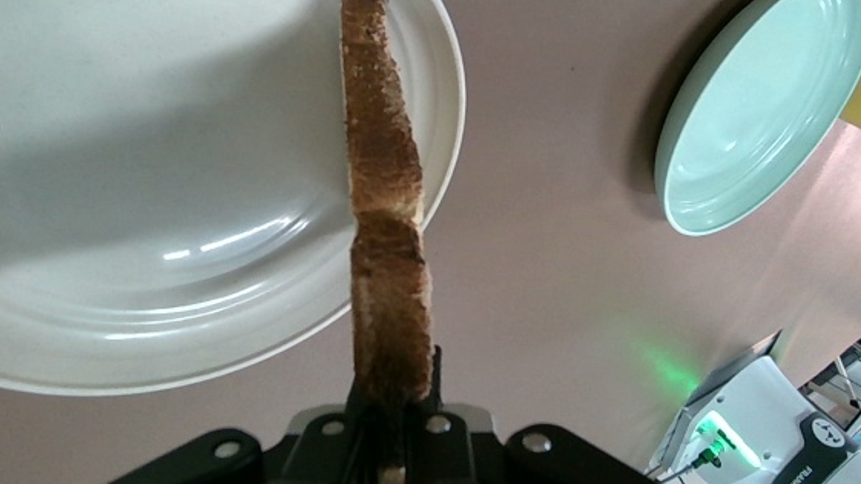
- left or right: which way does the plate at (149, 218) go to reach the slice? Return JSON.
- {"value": "right"}
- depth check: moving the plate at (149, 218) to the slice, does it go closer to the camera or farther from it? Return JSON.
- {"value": "closer"}
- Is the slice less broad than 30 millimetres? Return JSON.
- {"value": true}
